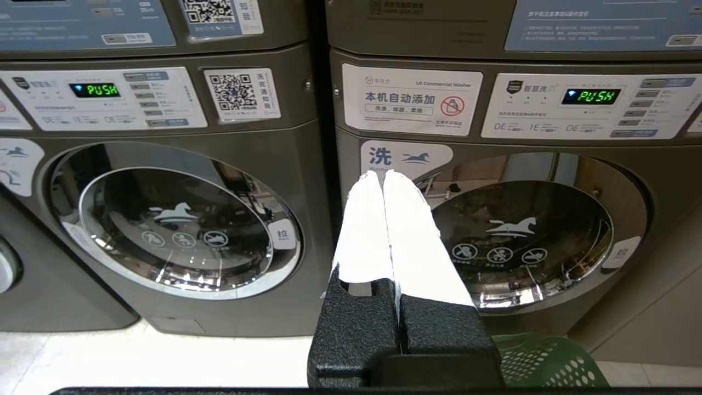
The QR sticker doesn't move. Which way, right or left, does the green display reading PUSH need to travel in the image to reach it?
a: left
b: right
b
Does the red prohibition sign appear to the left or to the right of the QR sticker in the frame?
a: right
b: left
a
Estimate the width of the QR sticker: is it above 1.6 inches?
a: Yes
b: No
a
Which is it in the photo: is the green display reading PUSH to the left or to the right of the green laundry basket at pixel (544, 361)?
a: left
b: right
a
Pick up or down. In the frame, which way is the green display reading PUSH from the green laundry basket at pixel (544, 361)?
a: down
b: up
b
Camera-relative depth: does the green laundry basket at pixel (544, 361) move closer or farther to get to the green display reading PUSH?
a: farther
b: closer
b
